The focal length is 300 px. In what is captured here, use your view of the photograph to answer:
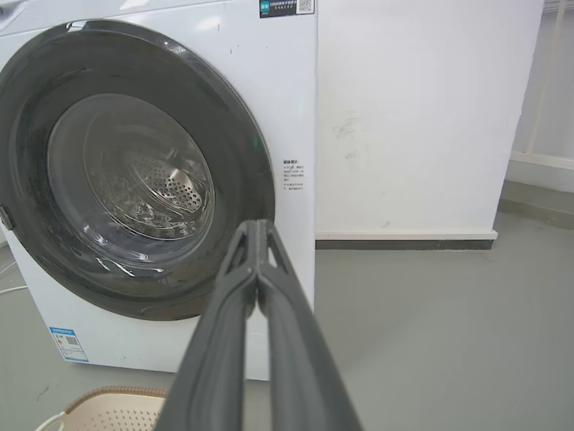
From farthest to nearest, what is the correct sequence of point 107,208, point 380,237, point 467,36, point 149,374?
point 380,237 > point 467,36 > point 149,374 > point 107,208

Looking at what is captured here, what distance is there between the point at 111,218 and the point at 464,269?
109.7 cm

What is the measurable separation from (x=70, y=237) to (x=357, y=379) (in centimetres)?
68.4

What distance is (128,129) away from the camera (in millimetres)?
467

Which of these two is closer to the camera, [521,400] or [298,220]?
[298,220]

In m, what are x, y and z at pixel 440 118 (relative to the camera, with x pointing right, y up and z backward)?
(0.478, 0.305, -0.979)

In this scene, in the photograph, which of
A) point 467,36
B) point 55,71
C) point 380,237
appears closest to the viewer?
point 55,71

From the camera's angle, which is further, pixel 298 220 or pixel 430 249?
pixel 430 249

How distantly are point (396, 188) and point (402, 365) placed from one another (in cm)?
57.7

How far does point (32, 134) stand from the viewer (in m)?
0.420

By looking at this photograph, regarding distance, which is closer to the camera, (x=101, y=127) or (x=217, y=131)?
(x=217, y=131)

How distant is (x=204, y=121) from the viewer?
38.6 cm

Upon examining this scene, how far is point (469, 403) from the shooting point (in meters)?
0.647

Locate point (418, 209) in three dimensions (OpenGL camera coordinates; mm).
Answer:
(461, 24, -1109)

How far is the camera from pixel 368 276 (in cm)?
103.8

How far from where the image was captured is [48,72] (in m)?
0.367

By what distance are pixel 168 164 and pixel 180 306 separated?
255mm

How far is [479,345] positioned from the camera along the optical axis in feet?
2.571

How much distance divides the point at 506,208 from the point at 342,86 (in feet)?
3.428

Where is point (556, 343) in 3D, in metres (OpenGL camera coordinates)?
(0.662, -0.316, -0.776)

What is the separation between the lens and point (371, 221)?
3.712ft

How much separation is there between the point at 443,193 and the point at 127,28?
1058mm

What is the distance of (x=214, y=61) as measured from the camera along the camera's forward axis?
383 mm
